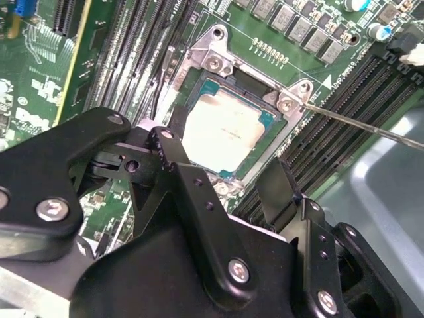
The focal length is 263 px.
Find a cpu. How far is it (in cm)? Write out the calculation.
Position in the image: (222, 132)
Edges: (189, 113), (254, 148)
Size in the image = sqrt((254 - 189)^2 + (148 - 113)^2) = 74 px
True size ≈ 4.5 cm
Depth = focal length * true size / size in the image = 263 * 4.5 / 74 = 16.0 cm
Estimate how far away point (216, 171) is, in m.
0.172
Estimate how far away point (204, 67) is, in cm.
13.9
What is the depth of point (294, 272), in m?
0.079
